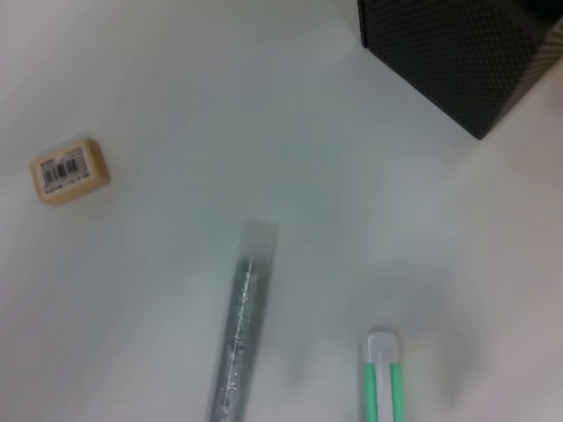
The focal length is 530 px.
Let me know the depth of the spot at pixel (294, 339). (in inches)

9.3 in

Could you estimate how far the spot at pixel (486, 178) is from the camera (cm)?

23.1 cm

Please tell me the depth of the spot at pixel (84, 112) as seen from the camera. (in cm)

27.1 cm

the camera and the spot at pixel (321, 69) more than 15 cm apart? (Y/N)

Y

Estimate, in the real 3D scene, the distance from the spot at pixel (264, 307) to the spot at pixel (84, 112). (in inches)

5.3 in

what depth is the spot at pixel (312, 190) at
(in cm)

24.4 cm

